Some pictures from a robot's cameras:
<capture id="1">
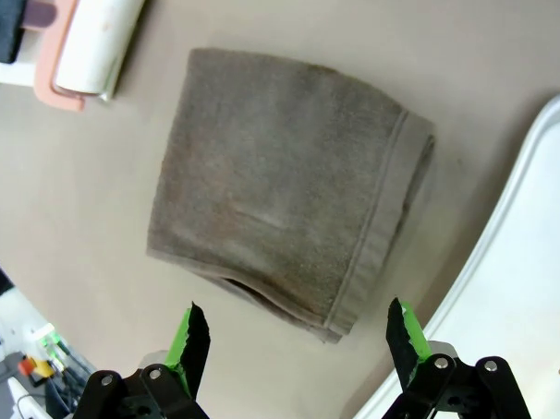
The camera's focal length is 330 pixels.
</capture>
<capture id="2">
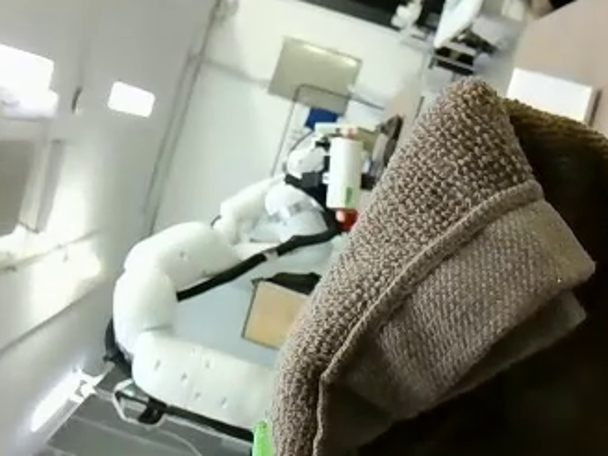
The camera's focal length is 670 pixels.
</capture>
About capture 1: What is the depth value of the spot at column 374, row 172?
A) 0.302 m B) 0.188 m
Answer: B
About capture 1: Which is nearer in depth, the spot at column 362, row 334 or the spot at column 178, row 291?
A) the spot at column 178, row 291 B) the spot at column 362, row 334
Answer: B
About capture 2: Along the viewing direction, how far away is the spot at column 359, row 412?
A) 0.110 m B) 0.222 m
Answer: A
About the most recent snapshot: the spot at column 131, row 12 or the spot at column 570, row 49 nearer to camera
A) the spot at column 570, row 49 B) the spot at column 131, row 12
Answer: A
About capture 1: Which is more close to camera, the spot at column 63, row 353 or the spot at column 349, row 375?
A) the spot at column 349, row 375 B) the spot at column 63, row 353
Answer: A
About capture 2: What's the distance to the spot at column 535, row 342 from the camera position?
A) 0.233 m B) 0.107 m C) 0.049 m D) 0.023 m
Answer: B
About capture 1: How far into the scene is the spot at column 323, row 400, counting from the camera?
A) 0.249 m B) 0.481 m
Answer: A
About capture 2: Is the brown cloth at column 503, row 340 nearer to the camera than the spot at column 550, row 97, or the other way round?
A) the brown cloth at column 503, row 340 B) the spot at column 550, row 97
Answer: A
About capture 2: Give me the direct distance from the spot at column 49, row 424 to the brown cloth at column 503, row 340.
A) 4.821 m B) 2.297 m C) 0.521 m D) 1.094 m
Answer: A
